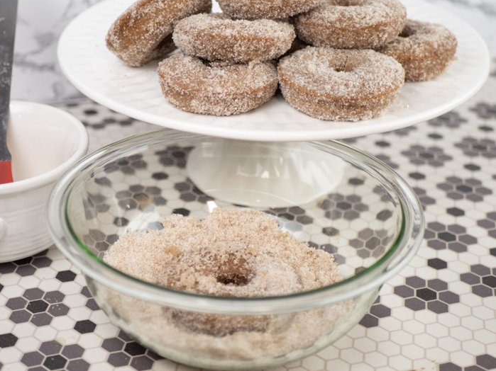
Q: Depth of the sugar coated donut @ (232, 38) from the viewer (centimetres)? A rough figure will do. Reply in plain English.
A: The estimated depth of the sugar coated donut @ (232, 38) from the camera is 67 cm.
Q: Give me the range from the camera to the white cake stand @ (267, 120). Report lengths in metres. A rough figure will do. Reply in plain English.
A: Seen from the camera, the white cake stand @ (267, 120) lies at a depth of 0.66 m.
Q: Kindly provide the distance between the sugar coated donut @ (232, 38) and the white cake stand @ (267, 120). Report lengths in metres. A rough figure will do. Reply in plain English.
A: The direct distance between the sugar coated donut @ (232, 38) and the white cake stand @ (267, 120) works out to 0.06 m.
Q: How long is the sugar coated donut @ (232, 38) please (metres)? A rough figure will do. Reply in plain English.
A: The estimate for the length of the sugar coated donut @ (232, 38) is 0.08 m.
